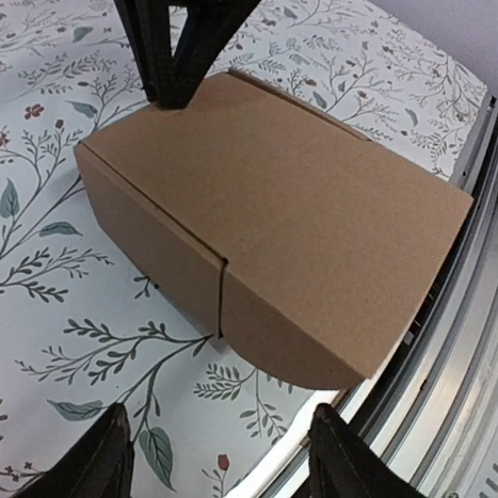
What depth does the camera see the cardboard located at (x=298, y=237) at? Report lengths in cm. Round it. 13 cm
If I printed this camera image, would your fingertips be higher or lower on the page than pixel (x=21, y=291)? lower
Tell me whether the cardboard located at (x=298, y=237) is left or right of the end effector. right
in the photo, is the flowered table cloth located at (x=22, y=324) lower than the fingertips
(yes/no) no
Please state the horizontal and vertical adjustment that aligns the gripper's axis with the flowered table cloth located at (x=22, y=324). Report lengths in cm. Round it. left: 11 cm and down: 3 cm
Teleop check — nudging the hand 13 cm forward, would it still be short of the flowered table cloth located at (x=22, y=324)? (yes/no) no
